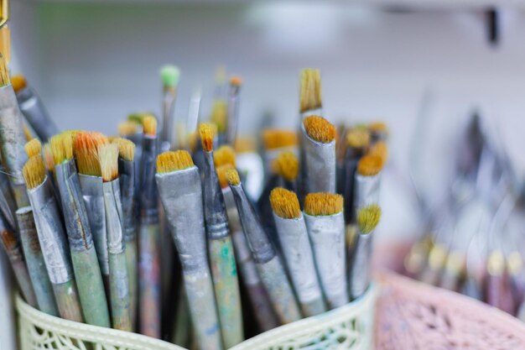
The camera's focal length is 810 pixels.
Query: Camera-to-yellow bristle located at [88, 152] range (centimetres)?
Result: ~37.3 centimeters.
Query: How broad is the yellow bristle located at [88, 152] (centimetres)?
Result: ~1.6 centimeters.
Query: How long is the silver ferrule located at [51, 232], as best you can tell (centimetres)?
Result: ~4.6 centimeters.
